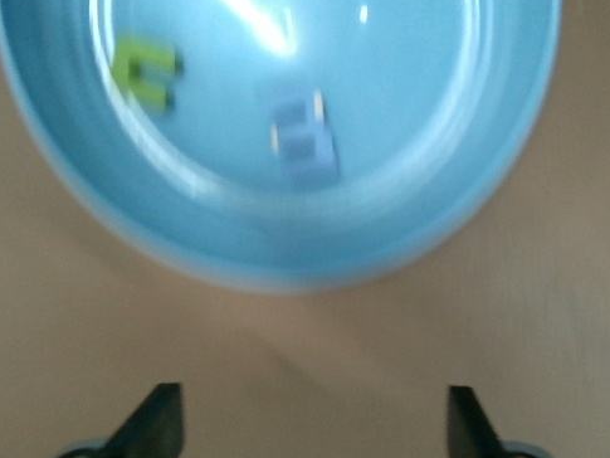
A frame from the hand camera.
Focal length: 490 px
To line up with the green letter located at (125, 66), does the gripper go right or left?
left
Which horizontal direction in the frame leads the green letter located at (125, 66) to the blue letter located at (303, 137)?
right
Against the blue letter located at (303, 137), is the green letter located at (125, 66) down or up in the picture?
up
